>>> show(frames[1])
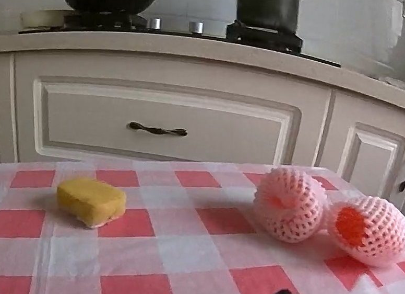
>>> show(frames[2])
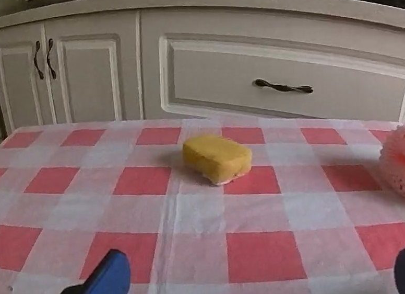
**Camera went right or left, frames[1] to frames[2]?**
Left.

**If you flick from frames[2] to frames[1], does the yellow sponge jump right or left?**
Left.

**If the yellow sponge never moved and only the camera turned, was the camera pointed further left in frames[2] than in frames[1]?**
Yes.

